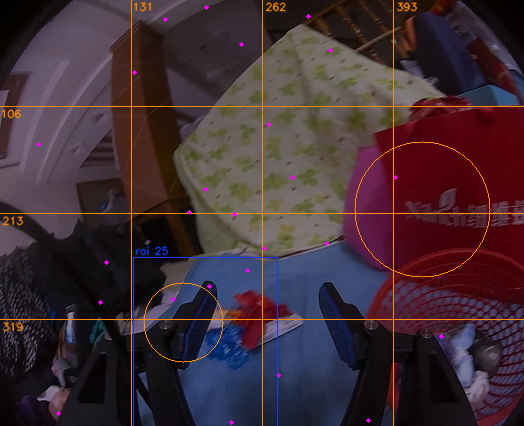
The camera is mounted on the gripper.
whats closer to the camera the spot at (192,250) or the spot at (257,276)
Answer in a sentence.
Between the spot at (257,276) and the spot at (192,250), the nearer to the camera turns out to be the spot at (257,276).
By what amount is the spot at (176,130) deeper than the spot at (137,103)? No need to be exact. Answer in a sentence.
The difference in camera distance, the spot at (176,130) minus the spot at (137,103), is 331 mm.
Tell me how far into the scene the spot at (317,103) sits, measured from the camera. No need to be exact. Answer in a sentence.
The camera sees the spot at (317,103) at a depth of 785 mm.
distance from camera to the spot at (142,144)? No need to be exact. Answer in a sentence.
Measured from the camera, the spot at (142,144) is 1029 mm away.
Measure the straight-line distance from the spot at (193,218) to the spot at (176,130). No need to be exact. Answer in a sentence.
Going straight from the spot at (193,218) to the spot at (176,130) covers 715 mm.
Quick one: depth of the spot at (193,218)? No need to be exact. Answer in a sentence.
Relative to the camera, the spot at (193,218) sits at a depth of 1261 mm.
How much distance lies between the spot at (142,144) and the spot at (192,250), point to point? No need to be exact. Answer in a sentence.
The distance from the spot at (142,144) to the spot at (192,250) is 767 mm.
